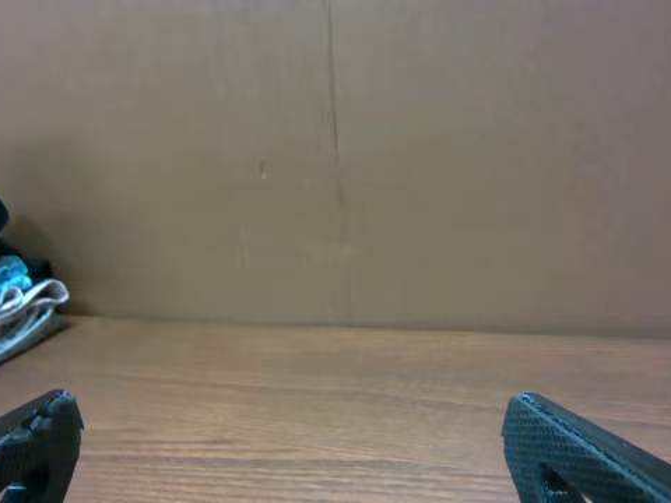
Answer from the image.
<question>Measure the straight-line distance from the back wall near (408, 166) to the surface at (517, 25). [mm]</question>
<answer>182 mm</answer>
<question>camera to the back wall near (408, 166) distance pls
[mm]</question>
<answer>561 mm</answer>
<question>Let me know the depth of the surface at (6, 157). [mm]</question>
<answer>662 mm</answer>
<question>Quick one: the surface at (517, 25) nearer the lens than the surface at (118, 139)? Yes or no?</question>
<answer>yes</answer>
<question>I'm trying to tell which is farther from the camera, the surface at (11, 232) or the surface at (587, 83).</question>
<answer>the surface at (11, 232)</answer>
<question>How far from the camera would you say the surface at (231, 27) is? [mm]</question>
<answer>529 mm</answer>
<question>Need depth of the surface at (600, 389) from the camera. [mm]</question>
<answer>493 mm</answer>
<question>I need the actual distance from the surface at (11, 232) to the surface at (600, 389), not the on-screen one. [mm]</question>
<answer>872 mm</answer>
